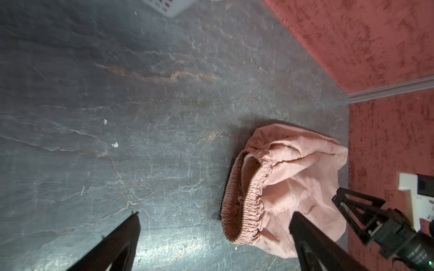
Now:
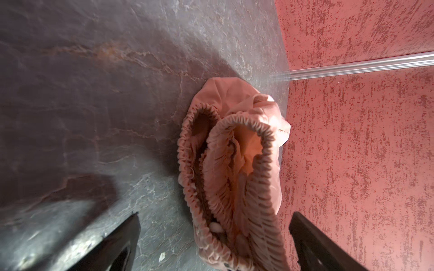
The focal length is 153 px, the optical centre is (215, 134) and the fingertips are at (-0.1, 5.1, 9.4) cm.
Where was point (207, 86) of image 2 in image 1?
[254, 134]
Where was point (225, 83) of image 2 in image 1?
[266, 129]
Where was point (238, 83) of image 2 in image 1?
[275, 127]
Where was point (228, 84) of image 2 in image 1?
[269, 129]
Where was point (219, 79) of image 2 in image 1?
[262, 128]
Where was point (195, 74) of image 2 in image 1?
[243, 133]
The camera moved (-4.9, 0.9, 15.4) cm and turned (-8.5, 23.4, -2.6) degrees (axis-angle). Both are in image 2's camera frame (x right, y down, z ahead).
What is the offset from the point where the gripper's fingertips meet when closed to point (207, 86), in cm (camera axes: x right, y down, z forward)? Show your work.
Match in image 1: (254, 134)
Lens distortion: small, but non-square pixels can throw off triangulation
Depth by eye ≈ 17.4 cm
Right of the camera ≈ -0.9 cm
Down from the camera ≈ -5.1 cm
Offset = (right, down, depth) - fingertips = (-0.9, -5.1, 17.4) - (-0.1, 5.1, 9.4) = (-0.8, -10.2, 8.0) cm
Would closing now pinch that exact spot? no
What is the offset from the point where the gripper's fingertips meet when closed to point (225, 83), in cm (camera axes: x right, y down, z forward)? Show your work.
Match in image 1: (266, 129)
Lens distortion: small, but non-square pixels can throw off triangulation
Depth by eye ≈ 18.6 cm
Right of the camera ≈ 1.2 cm
Down from the camera ≈ -5.8 cm
Offset = (right, down, depth) - fingertips = (1.2, -5.8, 18.6) - (-0.1, 5.1, 9.4) = (1.3, -10.9, 9.2) cm
Would closing now pinch that exact spot? no
